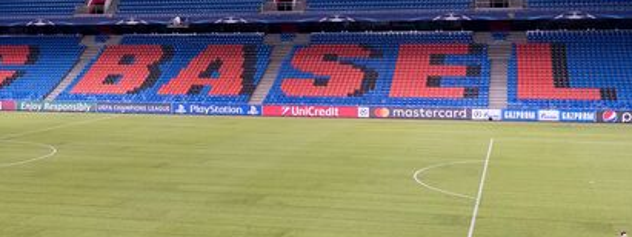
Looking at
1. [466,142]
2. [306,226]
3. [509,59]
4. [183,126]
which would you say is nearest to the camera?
[306,226]

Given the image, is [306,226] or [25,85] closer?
[306,226]

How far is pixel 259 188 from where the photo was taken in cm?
2388

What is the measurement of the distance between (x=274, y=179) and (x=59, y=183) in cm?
630

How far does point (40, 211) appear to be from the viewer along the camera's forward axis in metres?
20.3

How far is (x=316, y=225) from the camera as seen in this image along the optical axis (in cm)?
1919

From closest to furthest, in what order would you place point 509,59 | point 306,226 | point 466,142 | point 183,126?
point 306,226
point 466,142
point 183,126
point 509,59

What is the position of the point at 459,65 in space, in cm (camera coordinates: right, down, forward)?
(872, -326, 5297)

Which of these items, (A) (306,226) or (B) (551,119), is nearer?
(A) (306,226)

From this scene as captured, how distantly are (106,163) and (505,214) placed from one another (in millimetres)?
13922

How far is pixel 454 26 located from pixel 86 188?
124 feet

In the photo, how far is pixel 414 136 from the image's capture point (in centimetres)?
3807

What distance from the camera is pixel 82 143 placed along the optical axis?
34194mm

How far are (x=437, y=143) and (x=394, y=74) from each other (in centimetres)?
1780

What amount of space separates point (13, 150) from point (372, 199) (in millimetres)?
16145

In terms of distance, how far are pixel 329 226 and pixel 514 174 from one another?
983cm

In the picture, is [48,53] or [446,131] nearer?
[446,131]

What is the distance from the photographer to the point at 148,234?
17999 mm

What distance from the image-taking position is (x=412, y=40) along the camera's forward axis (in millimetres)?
56401

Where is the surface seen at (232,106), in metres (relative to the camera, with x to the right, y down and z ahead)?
(-4.88, -0.68, 49.75)

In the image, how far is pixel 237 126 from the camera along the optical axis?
42.1 m

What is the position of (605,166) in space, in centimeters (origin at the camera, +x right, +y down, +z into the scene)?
(954, 160, 2904)

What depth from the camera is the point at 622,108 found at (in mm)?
46360
